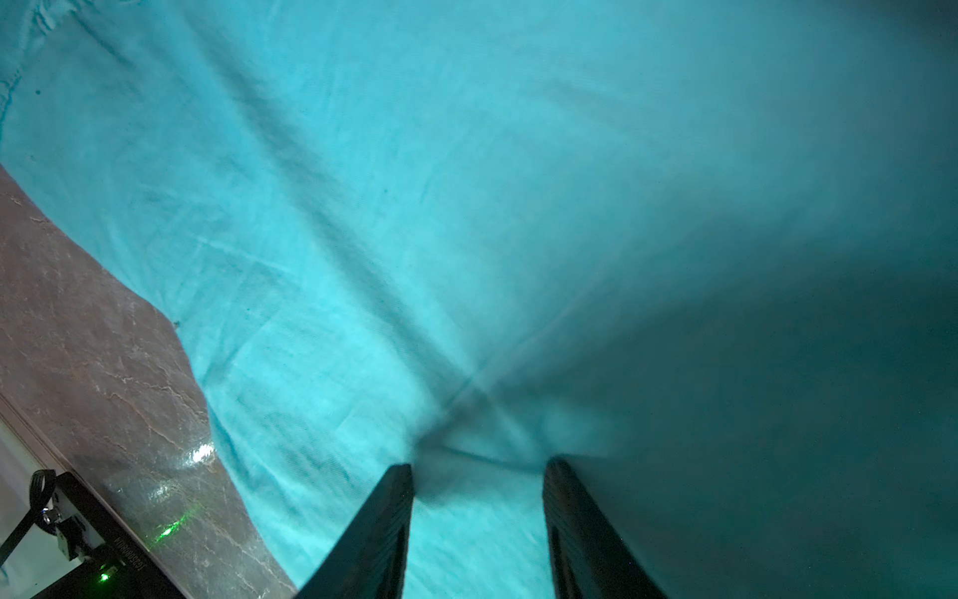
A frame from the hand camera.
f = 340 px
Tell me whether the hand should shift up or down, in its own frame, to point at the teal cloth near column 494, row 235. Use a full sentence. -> In the gripper frame, the vertical direction toward the teal cloth near column 494, row 235 is up.
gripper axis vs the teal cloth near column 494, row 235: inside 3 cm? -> no
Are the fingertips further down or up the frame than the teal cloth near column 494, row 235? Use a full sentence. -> In the frame, the fingertips appear further down.
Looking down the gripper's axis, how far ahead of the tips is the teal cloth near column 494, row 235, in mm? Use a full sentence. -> The along-axis distance from the fingertips to the teal cloth near column 494, row 235 works out to 24 mm.
